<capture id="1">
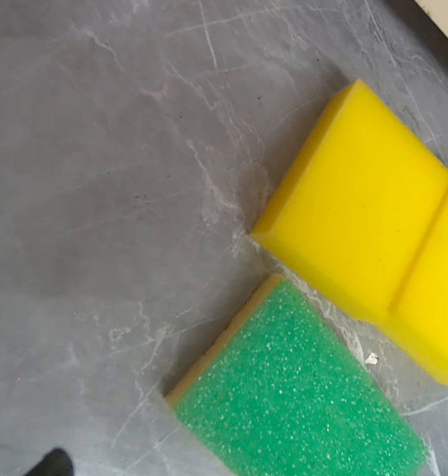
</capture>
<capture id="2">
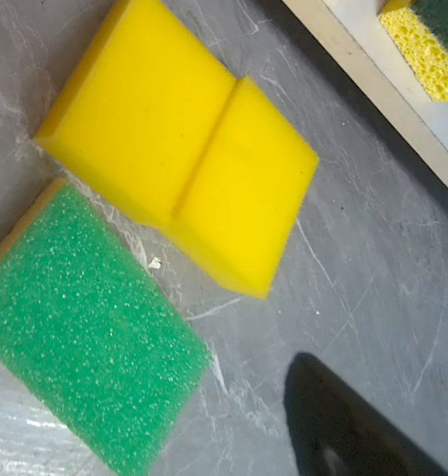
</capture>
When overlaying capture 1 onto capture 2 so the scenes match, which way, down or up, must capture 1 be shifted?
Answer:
up
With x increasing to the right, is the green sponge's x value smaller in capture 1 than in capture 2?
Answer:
no
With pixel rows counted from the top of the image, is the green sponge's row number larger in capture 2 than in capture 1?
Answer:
no
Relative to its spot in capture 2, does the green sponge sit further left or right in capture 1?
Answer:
right
